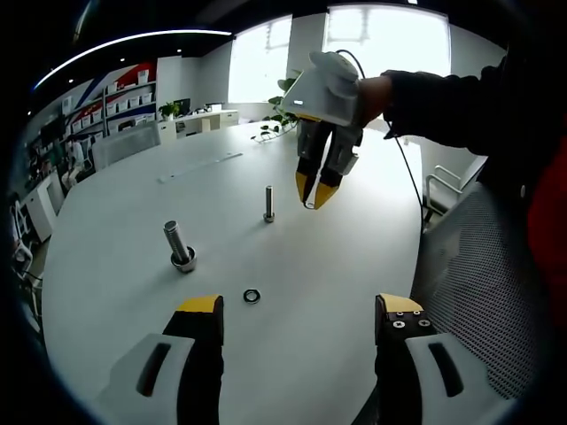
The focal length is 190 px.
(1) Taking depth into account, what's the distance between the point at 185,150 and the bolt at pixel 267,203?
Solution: 62.3 cm.
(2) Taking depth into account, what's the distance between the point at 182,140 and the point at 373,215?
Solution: 101.2 cm.
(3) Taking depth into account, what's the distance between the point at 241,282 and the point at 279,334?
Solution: 7.7 cm.
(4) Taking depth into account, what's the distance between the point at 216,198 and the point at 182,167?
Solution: 26.6 cm.
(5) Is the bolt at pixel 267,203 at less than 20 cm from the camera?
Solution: Nope.
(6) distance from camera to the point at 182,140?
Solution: 85.3 cm.
